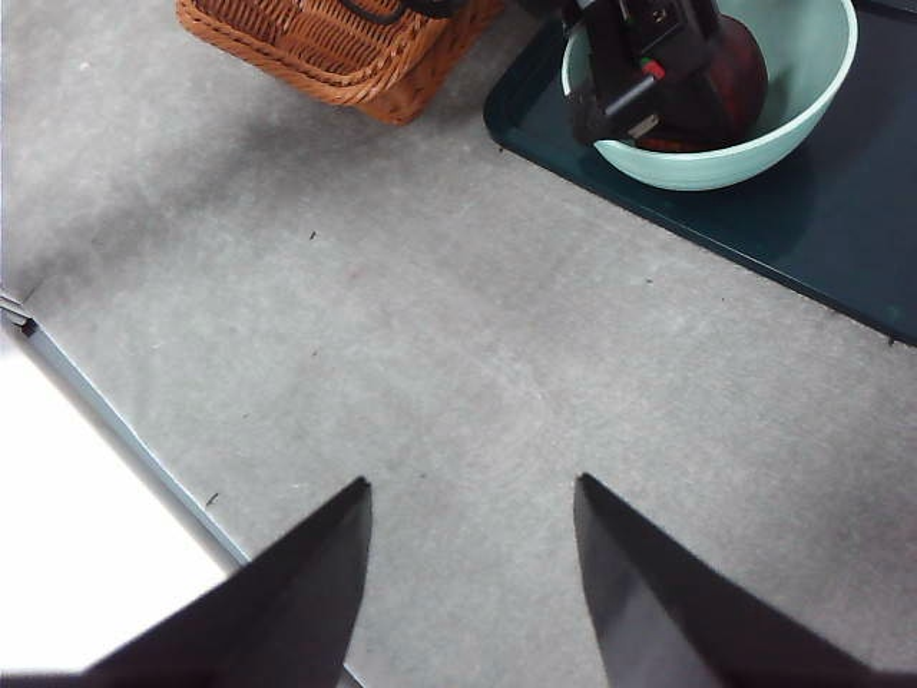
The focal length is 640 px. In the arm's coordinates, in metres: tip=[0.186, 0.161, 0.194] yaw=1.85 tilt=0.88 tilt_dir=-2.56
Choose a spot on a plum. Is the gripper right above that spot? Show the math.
Plum: at (731, 65)
Where the gripper would land: (606, 585)
Error right in the image ≈ 0.078 m
Error up in the image ≈ 0.194 m
Image right, in the arm's axes = (cos(yaw), sin(yaw)) = (cos(1.85), sin(1.85)) = (-0.276, 0.961)
Image up, in the arm's axes = (-sin(yaw), cos(yaw)) = (-0.961, -0.276)
Move = error right · image right + error up · image up = 0.078 · (-0.276, 0.961) + 0.194 · (-0.961, -0.276) = (-0.208, 0.021) m
Goal = tip + move = (0.186, 0.161) + (-0.208, 0.021) = (-0.022, 0.182) m
Distance to move = √((-0.208)² + 0.021²) = 0.209 m
Lined up (within 0.02 m)? 0.209 ≥ 0.02, so no
